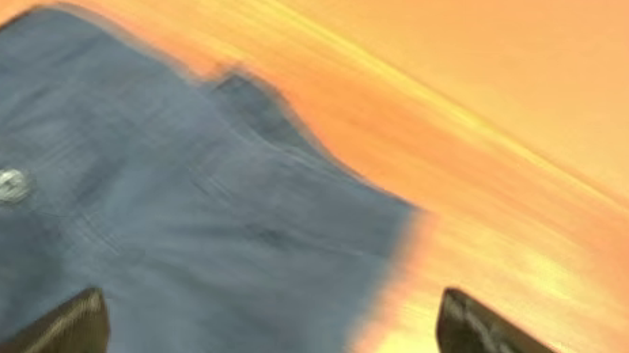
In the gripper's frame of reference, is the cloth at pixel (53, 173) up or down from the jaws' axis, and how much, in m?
down: 0.088

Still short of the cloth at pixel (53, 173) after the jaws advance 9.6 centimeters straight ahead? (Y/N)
Y

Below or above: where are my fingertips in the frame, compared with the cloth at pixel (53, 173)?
below

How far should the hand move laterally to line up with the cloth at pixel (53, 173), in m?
left: 0.169

